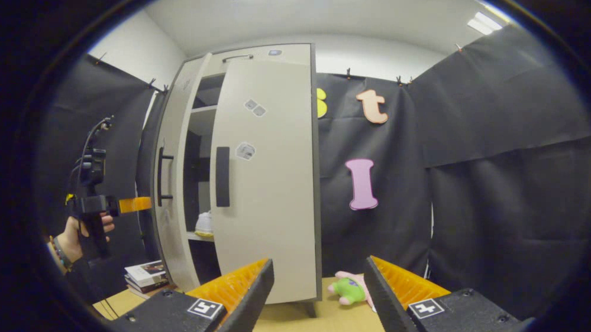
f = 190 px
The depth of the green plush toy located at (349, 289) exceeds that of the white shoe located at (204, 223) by 5 inches.
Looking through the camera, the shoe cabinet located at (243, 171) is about 18 inches away.
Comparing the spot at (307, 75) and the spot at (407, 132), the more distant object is the spot at (407, 132).
